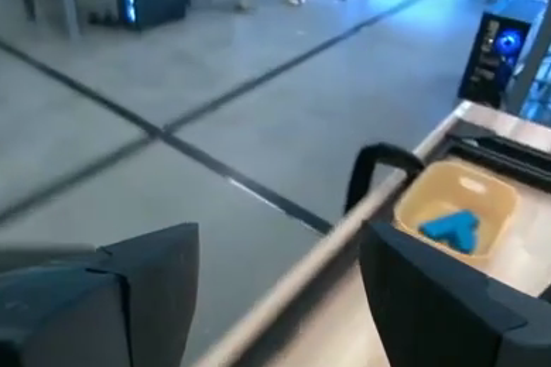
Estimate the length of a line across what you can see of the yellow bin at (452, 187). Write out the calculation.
Physical span ≈ 11.7 cm
Edges: (411, 184), (503, 231)
Span in pixels = √((503 - 411)² + (231 - 184)²) = 103 px
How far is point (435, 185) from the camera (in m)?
0.586
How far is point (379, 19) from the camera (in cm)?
355.7
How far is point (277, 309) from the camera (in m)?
0.455
